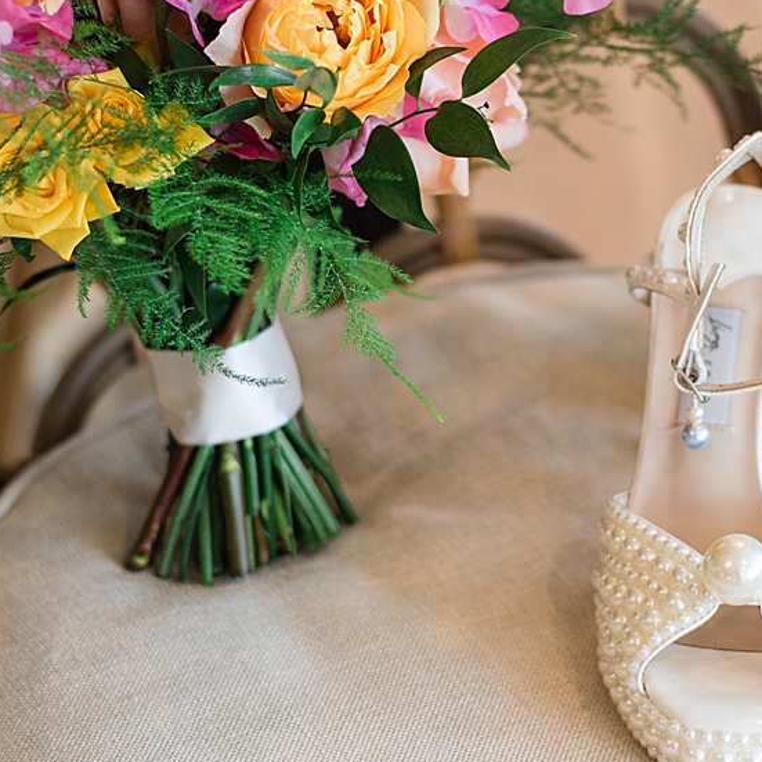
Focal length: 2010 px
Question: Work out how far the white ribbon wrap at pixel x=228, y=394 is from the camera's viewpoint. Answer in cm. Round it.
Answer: 66 centimetres or so.

